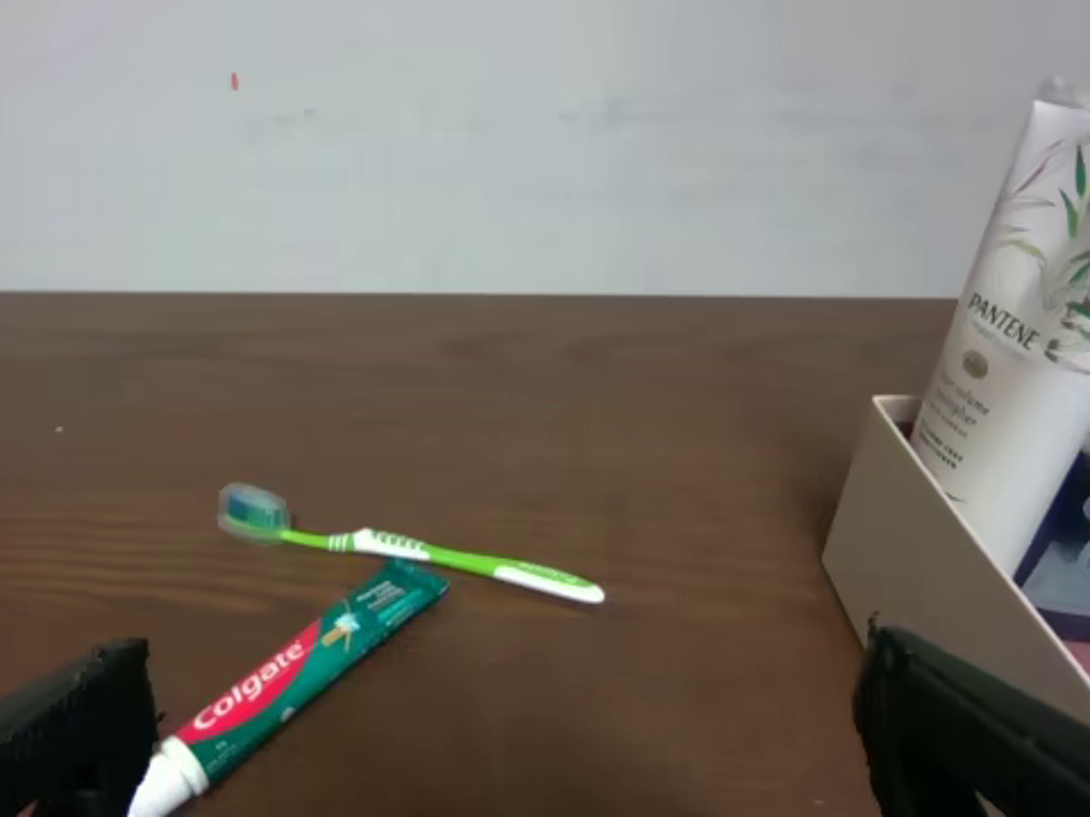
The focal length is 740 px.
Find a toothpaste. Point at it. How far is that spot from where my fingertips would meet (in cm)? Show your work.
Where the fingertips would meet: pixel (484, 671), depth ≈ 9.5 cm
Toothpaste: pixel (196, 759), depth ≈ 24.6 cm
Ahead = object depth - fingertip depth = 24.6 - 9.5 = 15.1 cm
Right of the fingertips ≈ -9.8 cm
Down from the fingertips ≈ 8.3 cm
Distance = √(ahead² + right² + down²) = √(15.1² + (-9.8)² + 8.3²) = 19.8 cm
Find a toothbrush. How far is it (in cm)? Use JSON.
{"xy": [250, 509], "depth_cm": 35.6}
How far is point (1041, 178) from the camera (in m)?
0.23
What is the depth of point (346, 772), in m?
0.26
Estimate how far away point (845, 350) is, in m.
0.53
